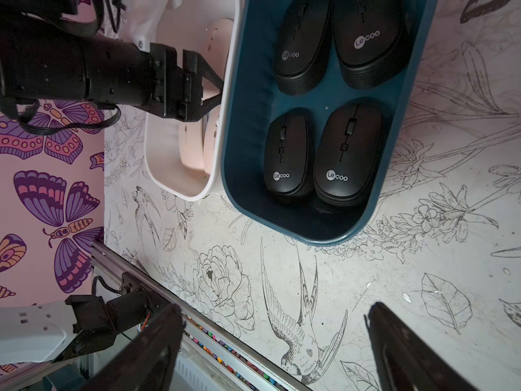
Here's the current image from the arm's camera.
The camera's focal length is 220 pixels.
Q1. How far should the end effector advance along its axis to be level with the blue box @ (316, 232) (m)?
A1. 0.101 m

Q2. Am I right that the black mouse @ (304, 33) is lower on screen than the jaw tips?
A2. no

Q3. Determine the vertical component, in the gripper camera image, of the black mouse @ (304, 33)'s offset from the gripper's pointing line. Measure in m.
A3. 0.123 m up

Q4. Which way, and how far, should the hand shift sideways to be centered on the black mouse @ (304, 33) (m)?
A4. 0.029 m right

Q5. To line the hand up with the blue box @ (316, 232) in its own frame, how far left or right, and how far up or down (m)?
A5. 0.036 m right; 0.031 m down

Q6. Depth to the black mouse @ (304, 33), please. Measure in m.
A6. 0.223 m

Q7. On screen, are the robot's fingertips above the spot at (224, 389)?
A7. yes

